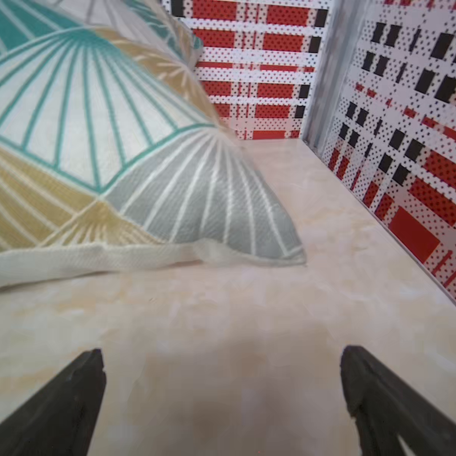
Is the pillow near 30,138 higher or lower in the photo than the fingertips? higher
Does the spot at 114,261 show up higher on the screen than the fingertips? yes
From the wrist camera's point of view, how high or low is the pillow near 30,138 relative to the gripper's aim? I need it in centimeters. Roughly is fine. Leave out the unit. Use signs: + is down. -7
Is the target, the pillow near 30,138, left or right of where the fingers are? left
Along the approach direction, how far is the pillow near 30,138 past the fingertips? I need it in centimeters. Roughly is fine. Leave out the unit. 6
